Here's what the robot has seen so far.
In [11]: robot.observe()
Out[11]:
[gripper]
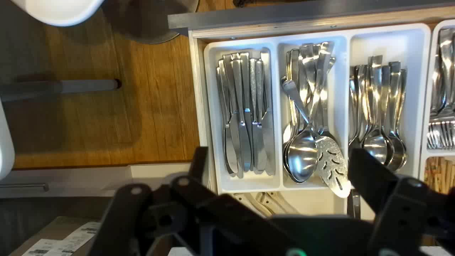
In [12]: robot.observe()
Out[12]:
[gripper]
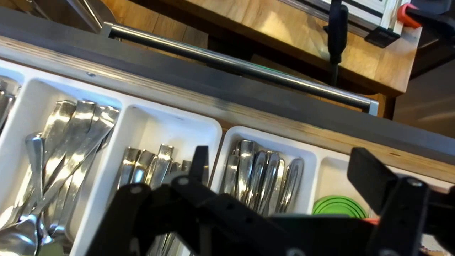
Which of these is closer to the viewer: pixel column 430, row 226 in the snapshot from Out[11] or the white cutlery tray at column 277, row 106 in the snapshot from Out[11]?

Looks like pixel column 430, row 226 in the snapshot from Out[11].

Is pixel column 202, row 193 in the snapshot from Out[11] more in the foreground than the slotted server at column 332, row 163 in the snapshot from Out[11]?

yes

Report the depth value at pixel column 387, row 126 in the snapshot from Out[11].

47.8 centimeters, roughly.

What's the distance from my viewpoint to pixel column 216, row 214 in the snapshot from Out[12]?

Roughly 8.7 centimeters.

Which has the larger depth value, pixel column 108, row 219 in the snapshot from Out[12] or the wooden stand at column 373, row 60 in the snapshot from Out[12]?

I'd go with the wooden stand at column 373, row 60 in the snapshot from Out[12].

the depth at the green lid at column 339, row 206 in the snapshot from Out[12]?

35.9 centimeters from the camera.

